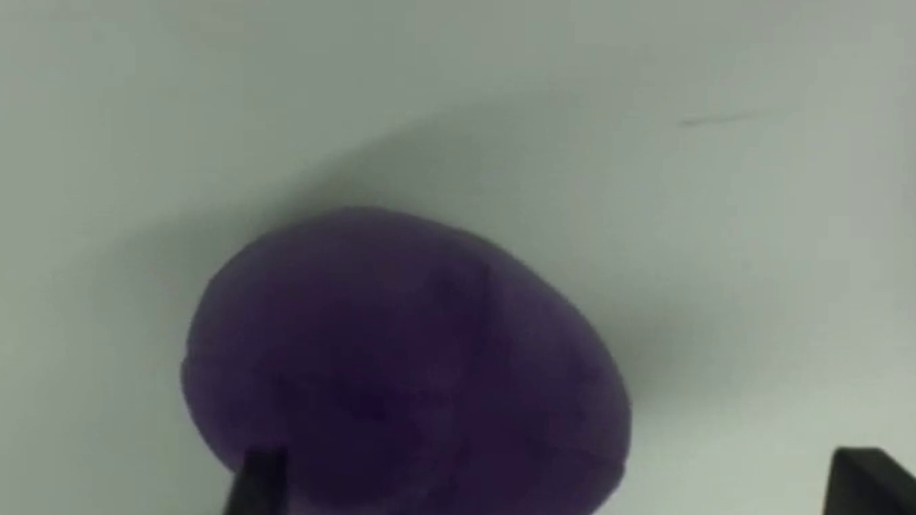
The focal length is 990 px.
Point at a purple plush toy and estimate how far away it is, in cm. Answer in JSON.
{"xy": [390, 354], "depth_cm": 16.0}
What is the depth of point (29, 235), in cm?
22.7
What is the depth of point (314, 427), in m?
0.164
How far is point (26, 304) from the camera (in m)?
0.229
